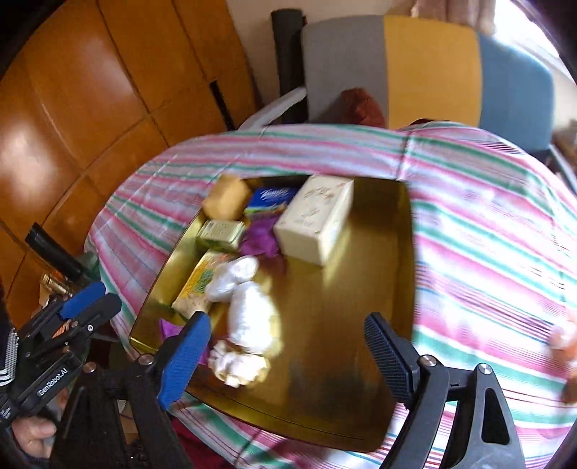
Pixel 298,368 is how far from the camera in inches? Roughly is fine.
8 inches

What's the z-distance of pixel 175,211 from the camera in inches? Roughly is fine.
16 inches

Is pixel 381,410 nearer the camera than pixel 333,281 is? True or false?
true

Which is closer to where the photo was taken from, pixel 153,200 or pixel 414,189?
pixel 414,189

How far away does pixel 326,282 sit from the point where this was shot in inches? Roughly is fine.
9 inches

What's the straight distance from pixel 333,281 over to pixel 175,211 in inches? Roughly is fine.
14 inches

